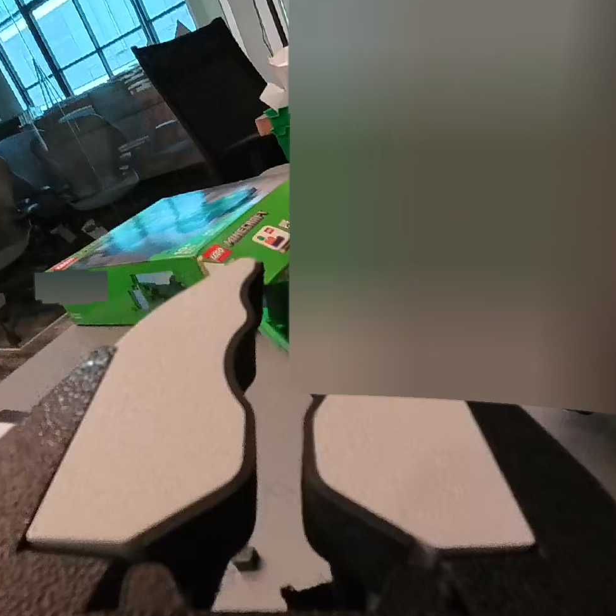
what depth is the point at (25,235) at
Answer in mm.
2850
camera to the point at (573,498) distance pls
Answer in mm.
72
In terms of distance from the camera, does the point at (229,158) exceed the point at (99,75)? Reply YES or NO.
NO
Is the point at (62,420) less than 100 mm away from where the picture was taken? Reply YES or NO.
YES
i need the depth for the point at (7,575)
Answer in mm.
58
Distance of the point at (290,513) from the lens? Answer in mm.
270
